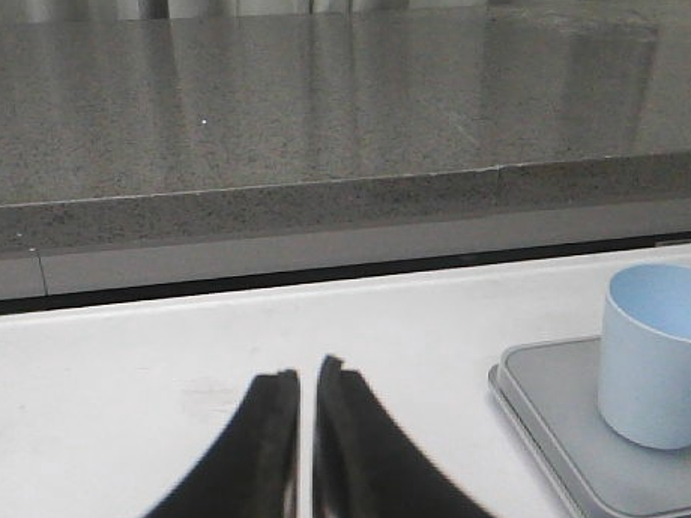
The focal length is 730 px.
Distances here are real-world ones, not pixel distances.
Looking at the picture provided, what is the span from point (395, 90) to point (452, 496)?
0.747 metres

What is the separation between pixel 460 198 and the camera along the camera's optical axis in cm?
61.7

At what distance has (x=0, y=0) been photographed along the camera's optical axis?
3.483ft

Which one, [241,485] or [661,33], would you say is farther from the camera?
[661,33]

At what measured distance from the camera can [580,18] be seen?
111.6 centimetres

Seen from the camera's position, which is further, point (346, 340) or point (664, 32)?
point (664, 32)

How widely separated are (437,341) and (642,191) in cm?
24.3

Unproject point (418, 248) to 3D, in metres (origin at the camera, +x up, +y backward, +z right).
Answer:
(0.009, -0.647, 0.063)

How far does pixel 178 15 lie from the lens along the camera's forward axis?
3.632 ft

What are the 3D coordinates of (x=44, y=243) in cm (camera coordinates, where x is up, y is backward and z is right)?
(1.1, -55.5, -23.1)

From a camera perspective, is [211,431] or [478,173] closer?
[211,431]

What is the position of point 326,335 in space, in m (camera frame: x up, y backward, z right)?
(-0.059, -0.567, -0.015)

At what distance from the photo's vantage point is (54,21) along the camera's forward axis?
108.0cm

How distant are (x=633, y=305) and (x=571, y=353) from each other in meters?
0.077

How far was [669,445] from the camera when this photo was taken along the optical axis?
415 millimetres

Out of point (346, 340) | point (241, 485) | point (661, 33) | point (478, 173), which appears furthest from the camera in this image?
point (661, 33)

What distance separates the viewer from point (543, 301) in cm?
61.5

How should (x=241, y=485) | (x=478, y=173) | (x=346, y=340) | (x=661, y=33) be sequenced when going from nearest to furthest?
(x=241, y=485), (x=346, y=340), (x=478, y=173), (x=661, y=33)

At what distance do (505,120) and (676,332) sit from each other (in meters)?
0.333

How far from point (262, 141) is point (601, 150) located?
29.5 cm

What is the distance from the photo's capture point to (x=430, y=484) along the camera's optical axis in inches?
3.25

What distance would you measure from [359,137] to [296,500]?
1.921ft

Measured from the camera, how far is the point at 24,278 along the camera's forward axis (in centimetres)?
57.5
